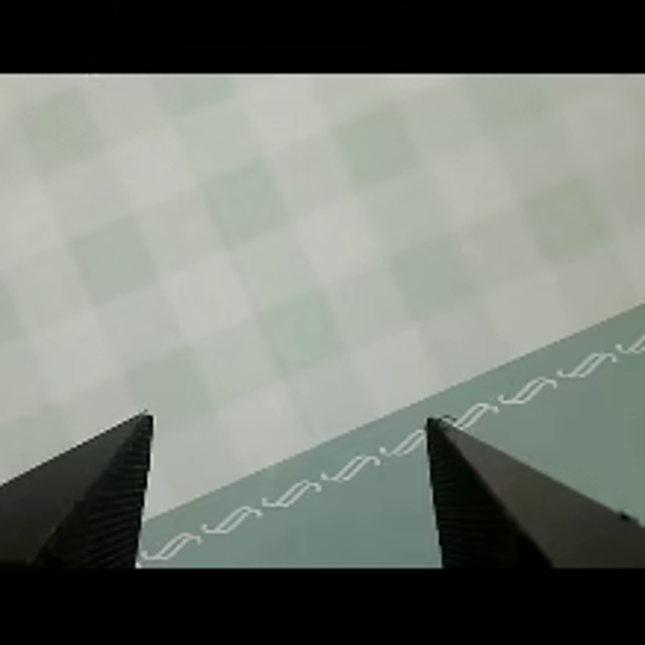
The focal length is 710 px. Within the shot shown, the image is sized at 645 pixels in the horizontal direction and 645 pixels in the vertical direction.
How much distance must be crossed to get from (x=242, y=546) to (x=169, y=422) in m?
0.076

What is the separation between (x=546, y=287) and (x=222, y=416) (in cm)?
18.8

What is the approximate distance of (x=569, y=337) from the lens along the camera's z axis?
1.272 feet

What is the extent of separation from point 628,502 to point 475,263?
0.152m

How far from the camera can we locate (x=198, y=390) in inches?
14.74

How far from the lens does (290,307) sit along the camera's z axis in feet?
1.245

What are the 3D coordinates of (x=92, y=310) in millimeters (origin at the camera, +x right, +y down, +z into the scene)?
(-123, -6, 374)

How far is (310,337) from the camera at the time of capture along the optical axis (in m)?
0.379

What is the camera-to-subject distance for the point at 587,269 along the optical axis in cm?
38.9

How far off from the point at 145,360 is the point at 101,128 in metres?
0.128

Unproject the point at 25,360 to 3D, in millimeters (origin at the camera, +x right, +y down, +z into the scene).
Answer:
(-158, 20, 371)

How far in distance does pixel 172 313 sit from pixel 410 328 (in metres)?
0.128

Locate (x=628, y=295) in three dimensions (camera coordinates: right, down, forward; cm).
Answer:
(16.6, -1.4, 39.0)

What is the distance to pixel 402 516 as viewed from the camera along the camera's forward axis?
376 millimetres

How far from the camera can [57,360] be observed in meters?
0.372

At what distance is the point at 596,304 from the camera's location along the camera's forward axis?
389 millimetres

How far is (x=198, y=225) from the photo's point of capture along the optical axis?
0.380m

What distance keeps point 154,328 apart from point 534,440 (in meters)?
0.212
